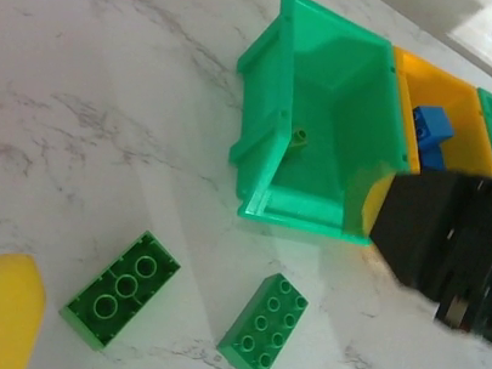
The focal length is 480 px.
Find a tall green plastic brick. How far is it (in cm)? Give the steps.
Pixel: (108, 304)
Endpoints: (78, 333), (163, 248)
Apparent span = √((163 − 78)² + (333 − 248)²) = 120 px
True span ≈ 6.5 cm
Depth = focal length × true span / apparent span = 480 × 6.5 / 120 = 26.0 cm
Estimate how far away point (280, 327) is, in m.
0.316
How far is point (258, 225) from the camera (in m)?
0.366
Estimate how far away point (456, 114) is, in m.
0.492
